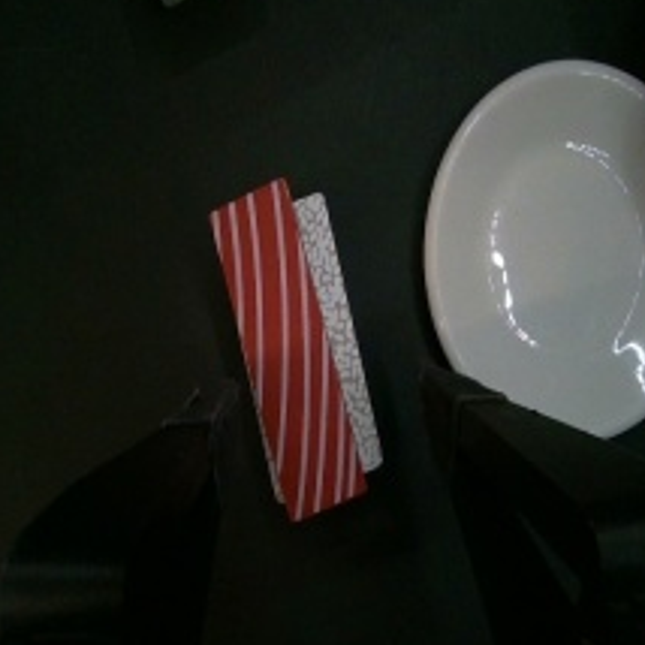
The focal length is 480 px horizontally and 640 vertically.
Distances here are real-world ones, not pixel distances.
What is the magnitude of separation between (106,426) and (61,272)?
4.7cm

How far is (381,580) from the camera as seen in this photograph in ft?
0.55

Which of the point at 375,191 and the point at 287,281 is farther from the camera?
the point at 375,191

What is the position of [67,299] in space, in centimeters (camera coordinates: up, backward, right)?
(0.6, -17.4, -9.6)

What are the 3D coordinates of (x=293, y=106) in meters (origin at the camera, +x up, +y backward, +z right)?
(0.061, -0.179, -0.011)

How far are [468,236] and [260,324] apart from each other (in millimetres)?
79

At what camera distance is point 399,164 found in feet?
0.58

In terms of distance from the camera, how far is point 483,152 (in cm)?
17.2

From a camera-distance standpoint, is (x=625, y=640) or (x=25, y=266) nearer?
(x=625, y=640)

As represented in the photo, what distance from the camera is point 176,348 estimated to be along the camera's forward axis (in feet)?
0.57

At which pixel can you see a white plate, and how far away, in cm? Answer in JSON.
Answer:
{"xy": [568, 242], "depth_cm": 17.3}

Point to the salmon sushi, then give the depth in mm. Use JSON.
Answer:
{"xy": [296, 348], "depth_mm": 147}

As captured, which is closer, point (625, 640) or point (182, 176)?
point (625, 640)

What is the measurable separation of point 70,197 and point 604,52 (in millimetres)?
205

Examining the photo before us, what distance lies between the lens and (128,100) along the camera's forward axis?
0.18m

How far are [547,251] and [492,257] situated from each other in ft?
0.07

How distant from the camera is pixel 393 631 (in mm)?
168

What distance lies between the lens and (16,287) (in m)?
0.17

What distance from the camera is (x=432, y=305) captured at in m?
0.17
